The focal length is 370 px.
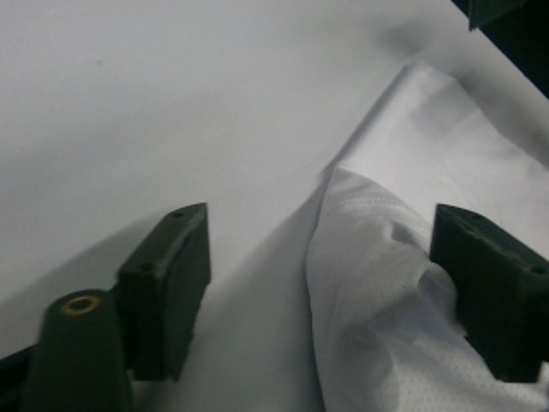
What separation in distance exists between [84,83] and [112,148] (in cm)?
2.6

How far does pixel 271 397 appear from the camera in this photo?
0.10 metres

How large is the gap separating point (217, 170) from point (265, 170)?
20 millimetres

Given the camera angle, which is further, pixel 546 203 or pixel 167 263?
pixel 546 203

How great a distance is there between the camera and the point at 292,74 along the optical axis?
0.18m

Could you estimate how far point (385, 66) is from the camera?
23.2 centimetres

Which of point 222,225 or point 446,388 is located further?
point 222,225

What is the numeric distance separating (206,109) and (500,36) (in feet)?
1.31

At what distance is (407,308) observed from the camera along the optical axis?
90 millimetres

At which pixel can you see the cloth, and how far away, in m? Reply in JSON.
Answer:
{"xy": [388, 284], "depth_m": 0.088}

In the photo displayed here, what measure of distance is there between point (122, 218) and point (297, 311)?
60 mm

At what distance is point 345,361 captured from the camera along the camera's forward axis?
0.312 ft

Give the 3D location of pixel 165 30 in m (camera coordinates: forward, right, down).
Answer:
(0.151, -0.044, -0.071)

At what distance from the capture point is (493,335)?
0.07 metres

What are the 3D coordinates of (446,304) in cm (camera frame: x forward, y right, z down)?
(8.2, 3.9, 2.2)

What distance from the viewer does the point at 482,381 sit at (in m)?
0.08

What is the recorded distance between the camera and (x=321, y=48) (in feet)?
0.67

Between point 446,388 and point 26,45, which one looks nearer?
point 446,388
